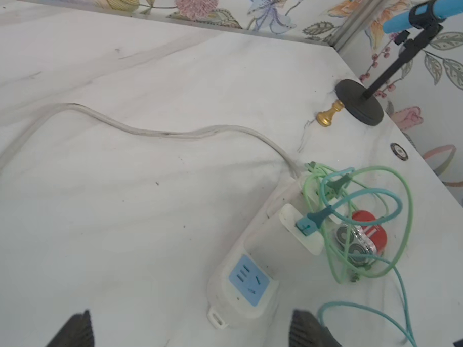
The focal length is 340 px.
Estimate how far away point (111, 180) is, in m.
0.344
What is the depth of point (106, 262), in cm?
29.5
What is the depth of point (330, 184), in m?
0.332
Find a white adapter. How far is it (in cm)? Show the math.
Pixel: (271, 250)
Edge pixels: (238, 237), (289, 274)
Size in the image = sqrt((289 - 238)^2 + (274 - 237)^2) = 63 px
Real size: about 5.7 cm
Distance from the camera = focal length * real size / size in the image = 340 * 5.7 / 63 = 30.8 cm
